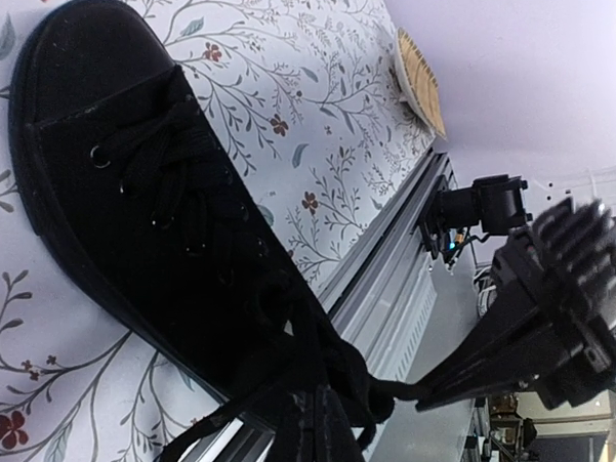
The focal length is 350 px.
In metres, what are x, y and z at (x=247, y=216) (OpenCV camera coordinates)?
(-0.025, -0.006, 0.142)

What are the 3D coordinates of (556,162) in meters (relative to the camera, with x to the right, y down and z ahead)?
(0.525, -0.144, 0.603)

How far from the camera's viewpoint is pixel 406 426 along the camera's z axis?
0.351 metres

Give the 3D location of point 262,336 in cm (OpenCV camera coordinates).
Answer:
(-1.9, 4.4, 14.0)

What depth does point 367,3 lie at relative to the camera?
47.8 centimetres

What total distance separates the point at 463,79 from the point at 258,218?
25.14 inches

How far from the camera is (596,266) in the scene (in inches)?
3.04

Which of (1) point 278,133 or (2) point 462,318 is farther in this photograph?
(2) point 462,318

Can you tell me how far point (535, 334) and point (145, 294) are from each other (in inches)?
6.71

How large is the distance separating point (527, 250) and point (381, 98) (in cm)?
33.0

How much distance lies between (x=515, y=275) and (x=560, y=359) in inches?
1.94

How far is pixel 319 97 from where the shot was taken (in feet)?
0.995

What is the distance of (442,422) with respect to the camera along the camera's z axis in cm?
46.1

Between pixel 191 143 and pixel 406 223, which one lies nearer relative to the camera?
pixel 191 143

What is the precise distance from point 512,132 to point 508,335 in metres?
0.628

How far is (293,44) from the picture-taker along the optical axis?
28.5cm

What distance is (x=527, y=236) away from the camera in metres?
0.167

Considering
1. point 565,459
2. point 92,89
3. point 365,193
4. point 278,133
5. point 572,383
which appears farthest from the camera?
point 565,459

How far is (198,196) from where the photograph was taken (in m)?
0.128

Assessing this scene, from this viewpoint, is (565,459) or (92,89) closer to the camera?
(92,89)

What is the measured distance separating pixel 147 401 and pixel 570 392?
8.55 inches

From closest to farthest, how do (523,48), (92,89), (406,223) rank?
(92,89), (406,223), (523,48)

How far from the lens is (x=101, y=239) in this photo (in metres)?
0.110
